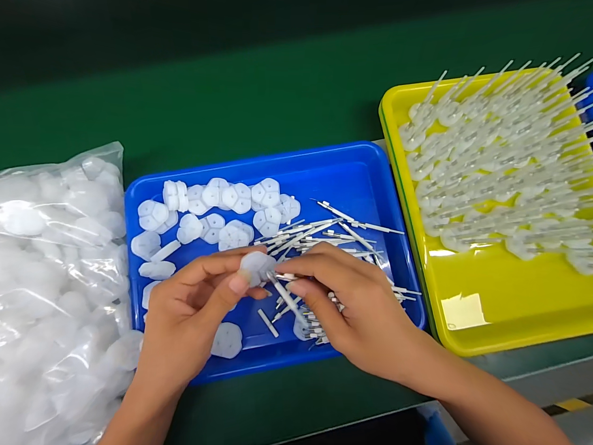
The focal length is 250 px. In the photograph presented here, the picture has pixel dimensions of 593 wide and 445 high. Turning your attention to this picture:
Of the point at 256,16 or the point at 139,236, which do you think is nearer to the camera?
the point at 139,236

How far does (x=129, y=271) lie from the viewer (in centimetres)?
29.4

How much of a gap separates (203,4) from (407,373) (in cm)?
77.4

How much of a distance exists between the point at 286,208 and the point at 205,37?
559 millimetres

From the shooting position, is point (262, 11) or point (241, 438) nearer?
point (241, 438)

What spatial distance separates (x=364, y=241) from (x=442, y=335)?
0.13 m

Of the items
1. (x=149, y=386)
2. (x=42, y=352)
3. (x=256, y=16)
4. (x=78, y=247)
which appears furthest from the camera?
(x=256, y=16)

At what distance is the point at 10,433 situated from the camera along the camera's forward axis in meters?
0.22

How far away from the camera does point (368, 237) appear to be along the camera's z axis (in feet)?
1.08

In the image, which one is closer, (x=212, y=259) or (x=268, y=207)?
(x=212, y=259)

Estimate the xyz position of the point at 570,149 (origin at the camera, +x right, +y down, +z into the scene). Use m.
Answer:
(0.339, -0.090, 0.312)

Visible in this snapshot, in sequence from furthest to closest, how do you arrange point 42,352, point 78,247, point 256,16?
point 256,16 > point 78,247 > point 42,352

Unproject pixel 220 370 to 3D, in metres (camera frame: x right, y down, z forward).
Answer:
(-0.090, 0.175, 0.298)

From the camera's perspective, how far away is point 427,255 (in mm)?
294

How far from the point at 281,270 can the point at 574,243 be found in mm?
386

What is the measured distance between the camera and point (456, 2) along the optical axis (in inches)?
28.60

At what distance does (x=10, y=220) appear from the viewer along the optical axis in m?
0.25

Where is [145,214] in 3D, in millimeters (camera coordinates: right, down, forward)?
(-184, -10, 308)

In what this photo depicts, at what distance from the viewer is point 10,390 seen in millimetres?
223

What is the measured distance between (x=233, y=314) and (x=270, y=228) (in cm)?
11.3

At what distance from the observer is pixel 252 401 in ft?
0.99

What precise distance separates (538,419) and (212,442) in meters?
0.34

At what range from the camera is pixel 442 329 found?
27.9 centimetres
